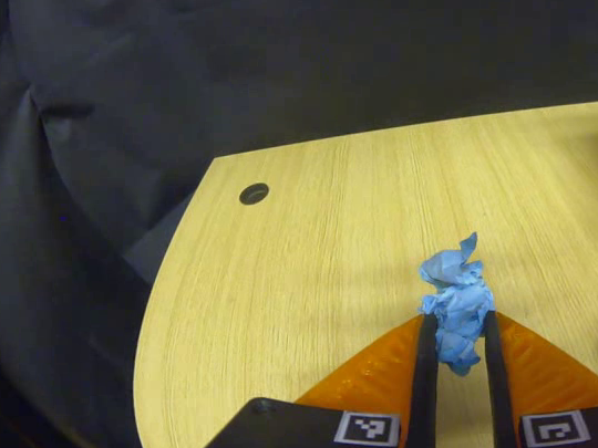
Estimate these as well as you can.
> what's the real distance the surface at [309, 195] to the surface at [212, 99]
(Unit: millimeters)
The distance is about 287 millimeters.
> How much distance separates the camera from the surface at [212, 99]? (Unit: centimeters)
Roughly 64.1 centimeters from the viewpoint.
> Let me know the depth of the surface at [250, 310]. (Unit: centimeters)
Its depth is about 47.1 centimeters.
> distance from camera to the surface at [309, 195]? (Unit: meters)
I'd say 0.599 meters.
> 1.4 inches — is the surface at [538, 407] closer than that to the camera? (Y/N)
N.
